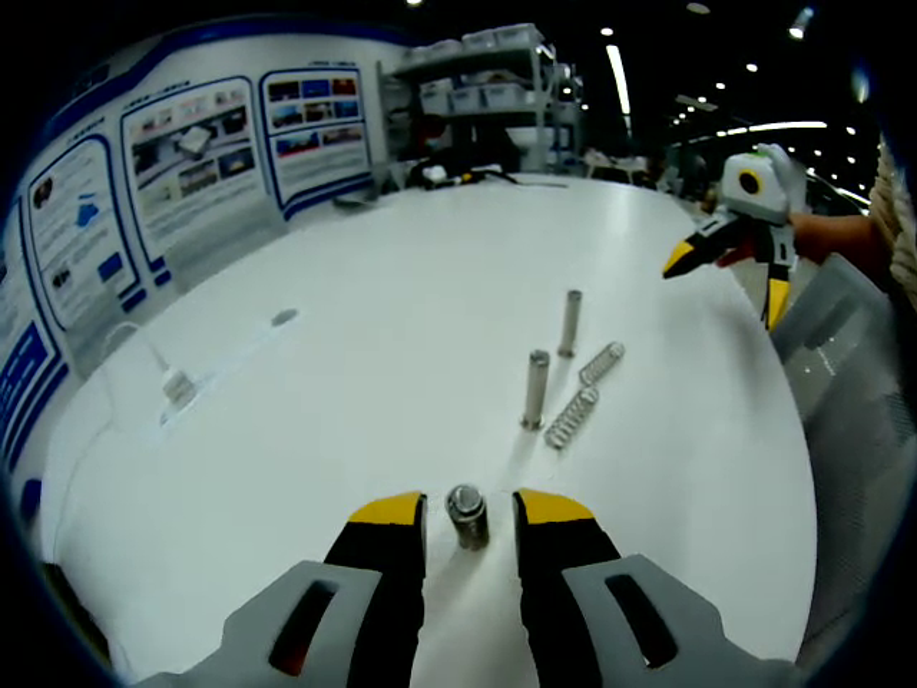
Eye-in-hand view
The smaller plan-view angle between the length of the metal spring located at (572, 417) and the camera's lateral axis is 43°.
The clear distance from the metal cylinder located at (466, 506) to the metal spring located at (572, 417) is 7 cm.
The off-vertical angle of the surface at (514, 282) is 90°.
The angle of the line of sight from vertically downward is 53°.
